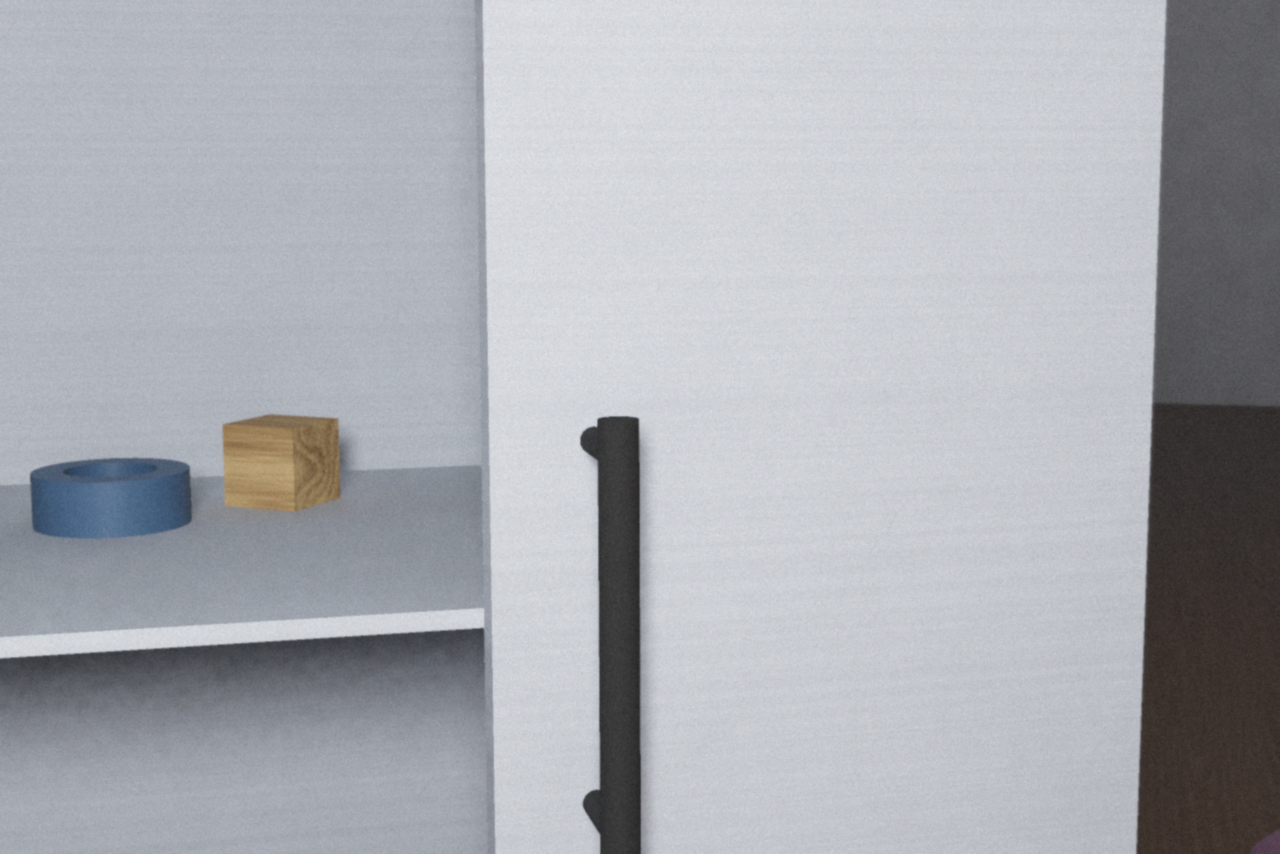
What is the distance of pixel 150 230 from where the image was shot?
28.97 inches

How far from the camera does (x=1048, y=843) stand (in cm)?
56.6

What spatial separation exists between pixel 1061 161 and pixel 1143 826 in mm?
782

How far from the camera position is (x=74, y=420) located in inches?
29.08

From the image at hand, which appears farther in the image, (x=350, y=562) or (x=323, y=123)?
(x=323, y=123)

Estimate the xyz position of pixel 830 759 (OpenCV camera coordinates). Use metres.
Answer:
(0.056, 0.097, 0.545)

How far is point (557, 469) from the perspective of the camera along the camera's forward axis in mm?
513

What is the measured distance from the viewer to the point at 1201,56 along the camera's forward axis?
3235 mm

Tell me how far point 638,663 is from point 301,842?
344 millimetres

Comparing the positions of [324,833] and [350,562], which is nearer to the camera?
[350,562]

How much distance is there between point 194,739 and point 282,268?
0.20 meters

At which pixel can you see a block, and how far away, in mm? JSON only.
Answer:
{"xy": [281, 462], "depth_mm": 676}

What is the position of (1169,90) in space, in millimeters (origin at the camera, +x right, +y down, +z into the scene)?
(922, -586, 3256)

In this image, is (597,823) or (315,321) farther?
(315,321)

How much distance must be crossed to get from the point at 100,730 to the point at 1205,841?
0.73m

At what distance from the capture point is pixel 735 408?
1.717 ft

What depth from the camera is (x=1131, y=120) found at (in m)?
0.54

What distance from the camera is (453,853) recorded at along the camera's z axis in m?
0.80
